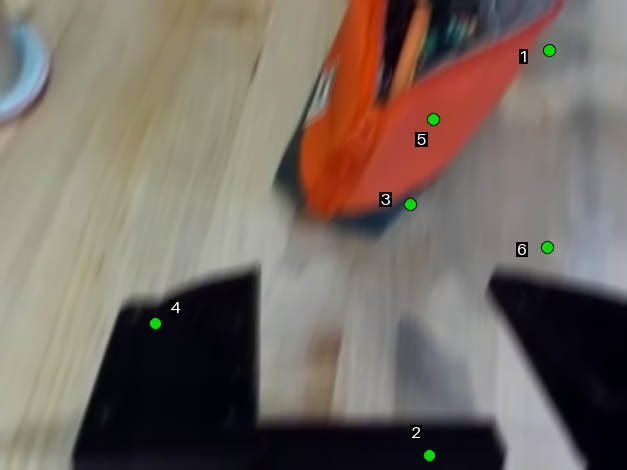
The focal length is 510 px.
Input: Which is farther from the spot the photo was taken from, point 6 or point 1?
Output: point 1
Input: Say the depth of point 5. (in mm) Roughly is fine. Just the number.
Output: 271
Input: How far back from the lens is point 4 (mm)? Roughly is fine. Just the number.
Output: 128
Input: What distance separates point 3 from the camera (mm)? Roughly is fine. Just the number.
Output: 338
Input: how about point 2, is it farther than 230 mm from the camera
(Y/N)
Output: N
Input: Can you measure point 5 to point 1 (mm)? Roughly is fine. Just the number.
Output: 203
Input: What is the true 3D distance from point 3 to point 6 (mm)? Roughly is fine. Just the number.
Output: 90
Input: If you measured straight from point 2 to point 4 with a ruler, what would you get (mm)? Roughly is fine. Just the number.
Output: 73
